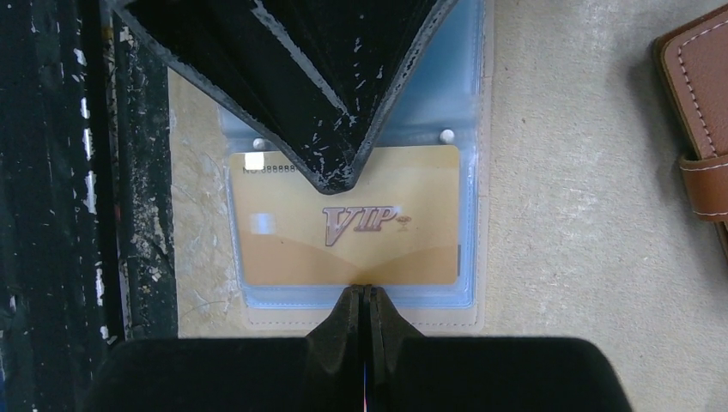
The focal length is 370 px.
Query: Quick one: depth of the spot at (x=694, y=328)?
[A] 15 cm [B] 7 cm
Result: A
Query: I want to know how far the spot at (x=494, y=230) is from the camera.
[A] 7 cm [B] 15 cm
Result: B
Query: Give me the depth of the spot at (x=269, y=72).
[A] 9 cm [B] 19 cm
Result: A
